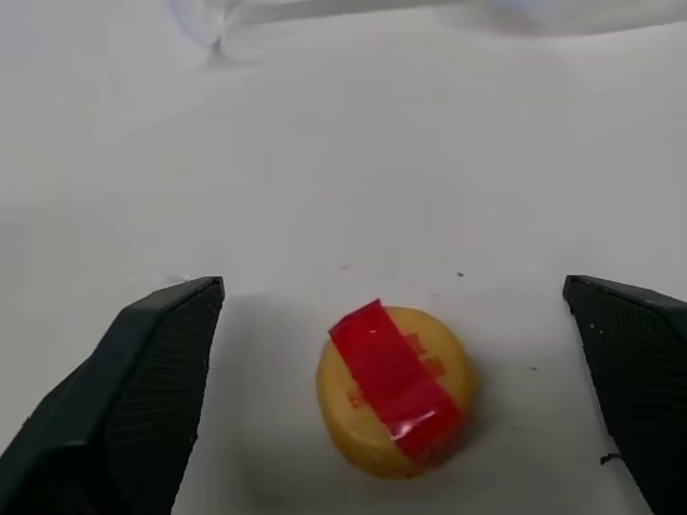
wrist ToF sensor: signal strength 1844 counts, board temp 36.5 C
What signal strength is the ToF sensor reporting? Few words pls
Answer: 1844 counts
Depth ordering question: point (349,294) in front of point (538,43) relative to the camera?
Answer: yes
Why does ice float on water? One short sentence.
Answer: Ice is less dense than liquid water.
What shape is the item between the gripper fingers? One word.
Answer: Round
Could you estimate how far point (299,452) is from the camera?
Answer: 9.2 cm
how far away is the yellow cap seen at (394,390) from the camera in this shot
Answer: 8.2 cm
Who's farther from the camera here, point (121,338) or point (520,352)?
Answer: point (520,352)
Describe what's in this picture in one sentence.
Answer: A round yellowish piece with a strip of red tape across it sits on a white surface between two black gripper fingers, with some clear items along the top edge.
